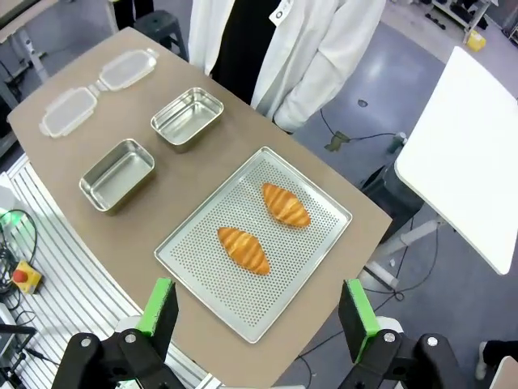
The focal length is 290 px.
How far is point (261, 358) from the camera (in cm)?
58.8
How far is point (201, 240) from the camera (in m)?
0.676
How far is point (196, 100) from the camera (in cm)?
80.9
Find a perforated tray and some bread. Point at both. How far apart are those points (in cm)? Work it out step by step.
Perforated tray: pixel (247, 300), depth ≈ 63.5 cm
Bread: pixel (244, 247), depth ≈ 63.5 cm
Difference in the image plane ≈ 12.2 cm
Depth difference = 63.5 - 63.5 = 0.0 cm
Distance = √(difference in the image plane² + depth difference²) = √(12.2² + 0.0²) = 12.2 cm
